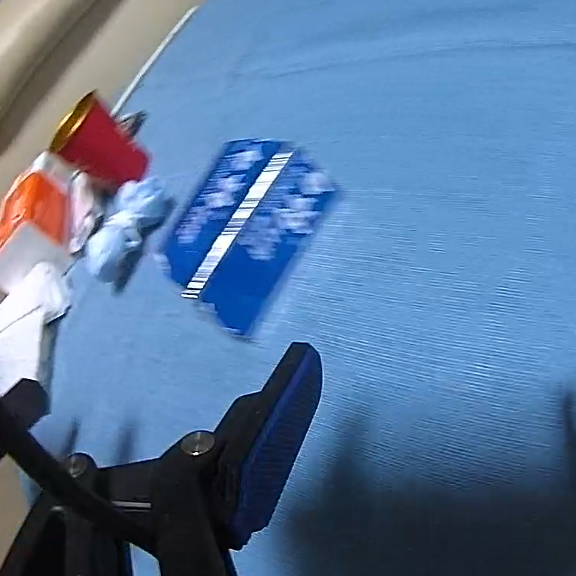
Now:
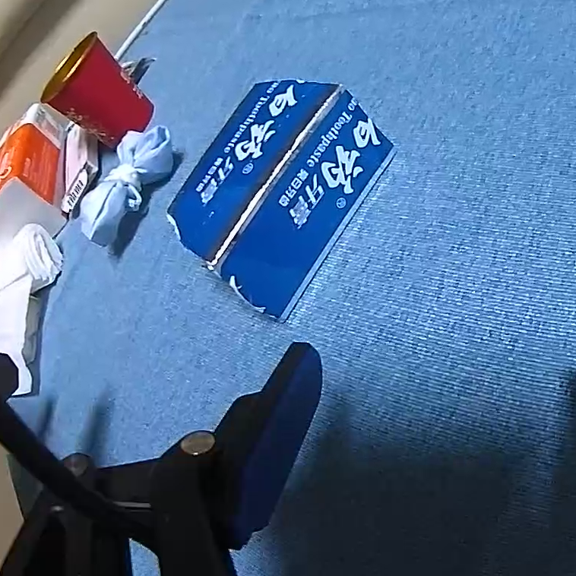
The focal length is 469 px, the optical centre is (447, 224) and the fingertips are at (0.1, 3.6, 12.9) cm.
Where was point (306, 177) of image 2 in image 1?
[266, 221]
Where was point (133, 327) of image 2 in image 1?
[132, 351]
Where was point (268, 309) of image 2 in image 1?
[240, 331]
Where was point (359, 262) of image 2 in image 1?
[312, 291]
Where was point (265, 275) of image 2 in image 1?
[236, 303]
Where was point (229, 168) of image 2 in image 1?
[202, 215]
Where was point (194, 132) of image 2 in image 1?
[184, 181]
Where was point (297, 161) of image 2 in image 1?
[258, 208]
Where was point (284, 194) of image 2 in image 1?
[247, 235]
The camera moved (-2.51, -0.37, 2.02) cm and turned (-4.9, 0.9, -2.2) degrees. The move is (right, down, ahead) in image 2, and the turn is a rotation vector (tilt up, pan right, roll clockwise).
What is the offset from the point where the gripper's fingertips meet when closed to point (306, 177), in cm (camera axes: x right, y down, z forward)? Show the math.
Match in image 1: (266, 221)
Lens distortion: too large to triangulate
Depth ≈ 17.5 cm
Right of the camera ≈ -5.5 cm
Down from the camera ≈ -1.8 cm
Offset = (right, down, depth) - fingertips = (-5.5, -1.8, 17.5) - (0.1, 3.6, 12.9) = (-5.6, -5.4, 4.6) cm
If I closed now, would that point be between the fingertips? no
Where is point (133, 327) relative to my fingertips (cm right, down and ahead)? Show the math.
Match in image 1: (132, 351)
Lens distortion: too large to triangulate
Depth ≈ 21.0 cm
Right of the camera ≈ -17.2 cm
Down from the camera ≈ 5.6 cm
Offset = (right, down, depth) - fingertips = (-17.2, 5.6, 21.0) - (0.1, 3.6, 12.9) = (-17.3, 2.0, 8.1) cm
If I closed now, would that point be between the fingertips? no
